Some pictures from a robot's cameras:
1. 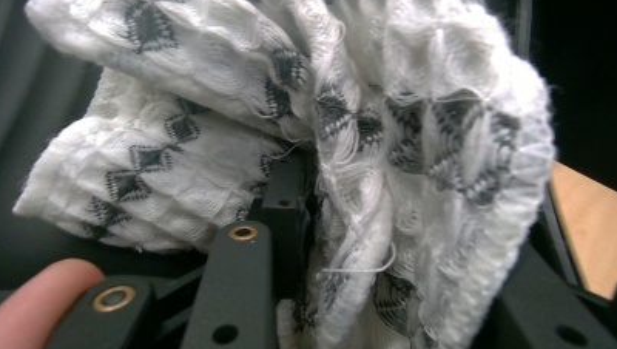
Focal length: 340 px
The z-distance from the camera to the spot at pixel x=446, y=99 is 6.1 centimetres.
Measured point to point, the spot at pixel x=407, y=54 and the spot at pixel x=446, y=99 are 1.3 centimetres apart.
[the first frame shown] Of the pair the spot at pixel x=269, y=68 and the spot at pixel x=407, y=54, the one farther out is the spot at pixel x=269, y=68.
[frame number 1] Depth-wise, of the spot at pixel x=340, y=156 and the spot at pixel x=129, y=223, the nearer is the spot at pixel x=340, y=156.
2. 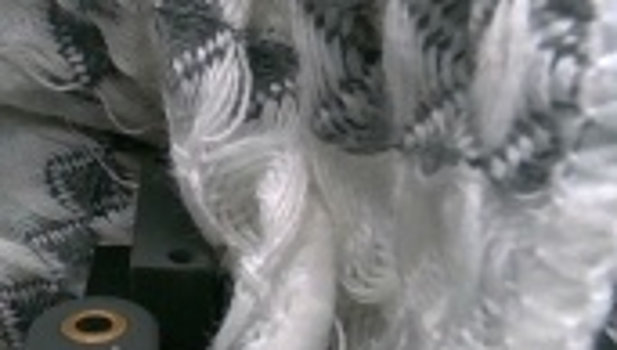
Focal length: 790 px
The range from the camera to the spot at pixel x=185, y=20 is 8.5 centimetres.
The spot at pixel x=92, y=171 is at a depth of 11.2 centimetres.
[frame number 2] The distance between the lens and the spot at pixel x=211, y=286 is 8.5 centimetres.
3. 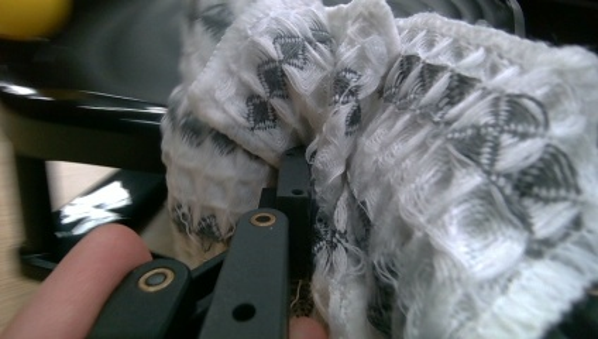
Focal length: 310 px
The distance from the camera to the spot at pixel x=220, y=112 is 10.0 centimetres.
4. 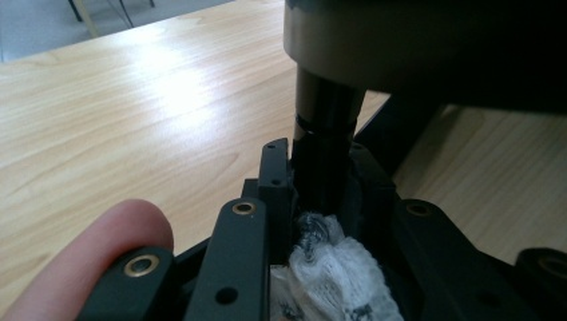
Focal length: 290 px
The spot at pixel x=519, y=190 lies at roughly 15.5 centimetres from the camera.
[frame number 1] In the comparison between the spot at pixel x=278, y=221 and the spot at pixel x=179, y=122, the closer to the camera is the spot at pixel x=278, y=221.
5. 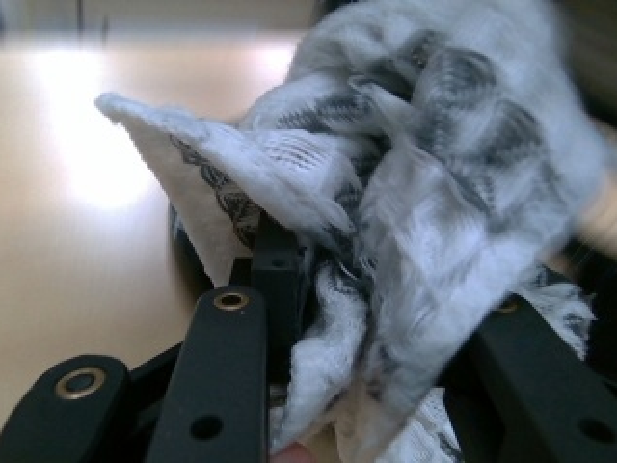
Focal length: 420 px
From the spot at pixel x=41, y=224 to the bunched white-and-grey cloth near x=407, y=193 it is 18.8 centimetres.
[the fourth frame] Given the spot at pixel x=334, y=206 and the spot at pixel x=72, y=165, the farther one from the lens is the spot at pixel x=72, y=165.
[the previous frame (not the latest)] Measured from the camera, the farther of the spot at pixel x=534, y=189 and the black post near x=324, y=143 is the spot at pixel x=534, y=189.
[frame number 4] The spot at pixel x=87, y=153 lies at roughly 16.5 centimetres from the camera.
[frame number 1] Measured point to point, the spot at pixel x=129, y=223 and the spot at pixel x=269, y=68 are 6.6 centimetres apart.
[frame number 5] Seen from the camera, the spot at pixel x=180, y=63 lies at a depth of 37.4 centimetres.
